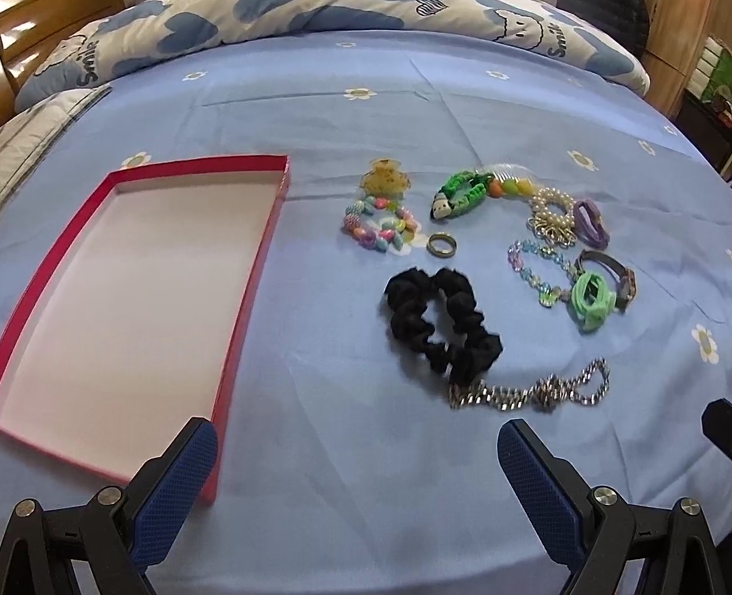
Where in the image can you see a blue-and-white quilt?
(318, 13)

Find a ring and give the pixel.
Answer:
[441, 246]

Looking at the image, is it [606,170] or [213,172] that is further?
[606,170]

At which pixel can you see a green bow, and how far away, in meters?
(592, 296), 0.236 meters

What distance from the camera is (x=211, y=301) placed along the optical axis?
0.226m

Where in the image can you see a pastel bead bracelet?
[379,228]

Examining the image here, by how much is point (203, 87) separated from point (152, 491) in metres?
0.621

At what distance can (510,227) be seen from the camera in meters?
0.294

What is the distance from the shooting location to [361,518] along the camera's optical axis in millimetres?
148

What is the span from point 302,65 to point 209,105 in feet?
0.664

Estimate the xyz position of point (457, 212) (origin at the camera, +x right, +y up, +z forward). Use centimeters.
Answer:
(8.0, 7.5, 29.3)

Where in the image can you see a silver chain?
(532,393)

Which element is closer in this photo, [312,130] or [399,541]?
[399,541]

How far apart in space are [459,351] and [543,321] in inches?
3.60

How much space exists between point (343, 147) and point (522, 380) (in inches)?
11.43

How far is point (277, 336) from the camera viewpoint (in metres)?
0.212

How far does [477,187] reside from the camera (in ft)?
1.001

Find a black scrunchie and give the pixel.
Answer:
(441,319)

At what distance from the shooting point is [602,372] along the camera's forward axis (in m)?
0.204

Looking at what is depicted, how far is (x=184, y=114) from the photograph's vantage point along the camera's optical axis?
41.3cm

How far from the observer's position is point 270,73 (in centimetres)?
50.0

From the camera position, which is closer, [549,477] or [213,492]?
[549,477]

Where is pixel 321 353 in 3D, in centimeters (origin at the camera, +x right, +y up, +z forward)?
(-2.7, -3.3, 20.7)
